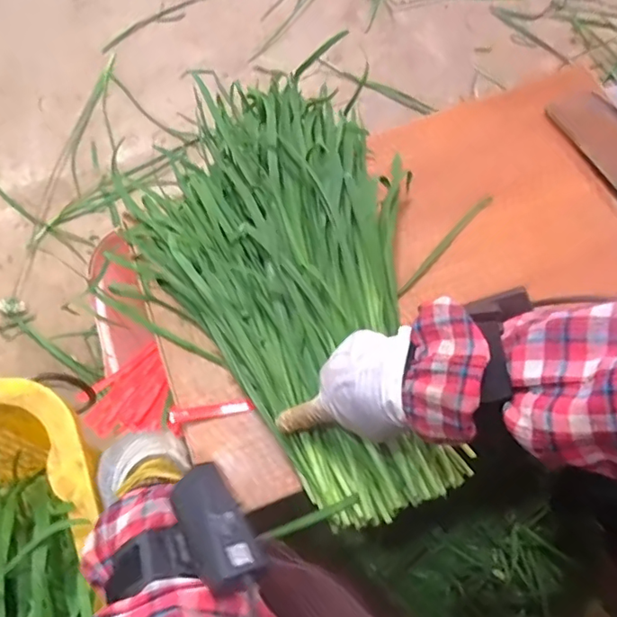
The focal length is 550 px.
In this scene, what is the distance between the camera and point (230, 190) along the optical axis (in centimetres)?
57.9

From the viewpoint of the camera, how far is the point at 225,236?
0.561m

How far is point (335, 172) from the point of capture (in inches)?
21.66

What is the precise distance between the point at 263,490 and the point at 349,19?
3.408 ft

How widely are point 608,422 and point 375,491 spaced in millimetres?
230

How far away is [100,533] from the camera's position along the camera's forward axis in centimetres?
33.8

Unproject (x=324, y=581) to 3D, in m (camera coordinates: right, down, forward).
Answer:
(0.012, 0.211, 0.423)

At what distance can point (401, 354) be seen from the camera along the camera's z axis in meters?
0.363

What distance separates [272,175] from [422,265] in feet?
0.613

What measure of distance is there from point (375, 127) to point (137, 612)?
1016mm

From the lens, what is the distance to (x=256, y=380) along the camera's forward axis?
51.6 centimetres

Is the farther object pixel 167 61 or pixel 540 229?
pixel 167 61

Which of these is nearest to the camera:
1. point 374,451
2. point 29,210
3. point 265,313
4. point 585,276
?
point 374,451

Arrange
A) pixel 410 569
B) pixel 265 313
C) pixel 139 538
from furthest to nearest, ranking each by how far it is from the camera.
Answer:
pixel 410 569, pixel 265 313, pixel 139 538

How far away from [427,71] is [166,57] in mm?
538

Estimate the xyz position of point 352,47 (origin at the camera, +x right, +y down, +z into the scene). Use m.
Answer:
(0.091, -0.544, 1.138)

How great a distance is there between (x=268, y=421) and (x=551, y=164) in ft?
1.433

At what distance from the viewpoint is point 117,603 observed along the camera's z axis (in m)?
0.295

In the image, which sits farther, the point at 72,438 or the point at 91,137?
the point at 91,137

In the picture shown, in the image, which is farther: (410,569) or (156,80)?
(156,80)

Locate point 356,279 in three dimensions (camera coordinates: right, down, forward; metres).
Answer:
(0.045, -0.027, 0.513)

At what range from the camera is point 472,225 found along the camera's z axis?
614 millimetres

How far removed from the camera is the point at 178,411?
0.532 meters
